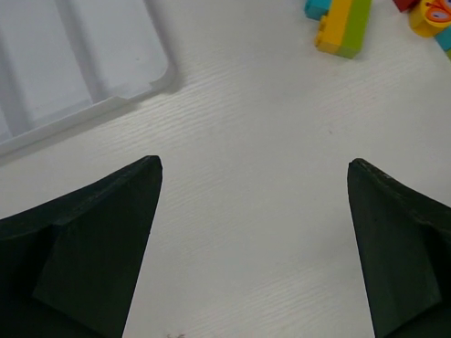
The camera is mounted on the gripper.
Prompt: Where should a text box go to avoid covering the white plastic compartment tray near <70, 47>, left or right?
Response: right

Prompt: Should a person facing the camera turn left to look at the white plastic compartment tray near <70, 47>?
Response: no

